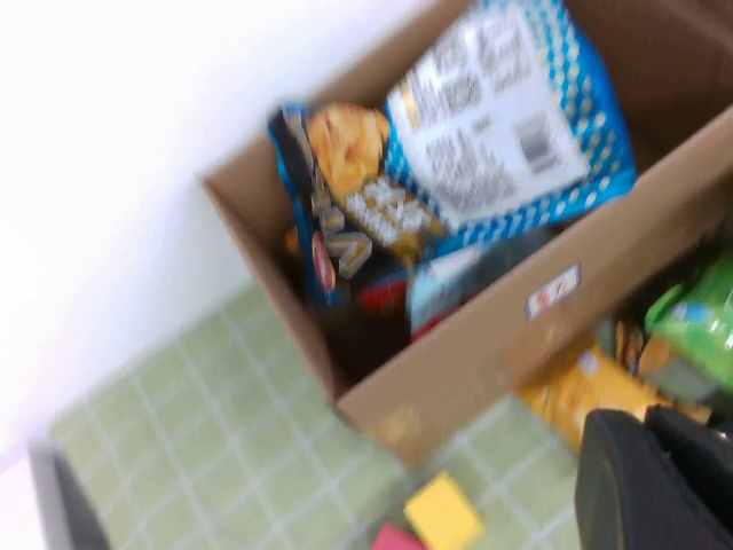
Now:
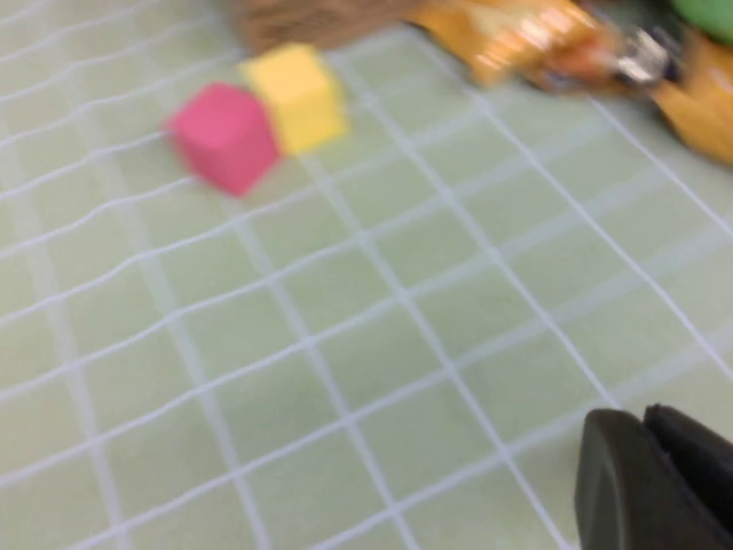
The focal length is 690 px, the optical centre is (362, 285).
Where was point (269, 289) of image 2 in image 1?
out of view
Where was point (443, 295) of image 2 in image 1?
out of view
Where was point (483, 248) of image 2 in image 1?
out of view
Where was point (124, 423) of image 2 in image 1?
out of view
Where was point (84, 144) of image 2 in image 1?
out of view
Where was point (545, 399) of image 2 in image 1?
out of view
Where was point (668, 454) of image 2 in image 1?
on the gripper
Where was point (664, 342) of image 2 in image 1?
out of view
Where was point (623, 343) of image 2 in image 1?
out of view
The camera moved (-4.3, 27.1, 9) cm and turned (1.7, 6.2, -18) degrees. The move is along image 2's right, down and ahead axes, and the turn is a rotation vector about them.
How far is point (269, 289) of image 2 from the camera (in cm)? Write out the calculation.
In image 1: out of view, so can't triangulate
Depth by eye ≈ 33.6 cm
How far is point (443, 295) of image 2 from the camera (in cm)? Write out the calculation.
In image 1: out of view, so can't triangulate
Depth by eye ≈ 32.8 cm
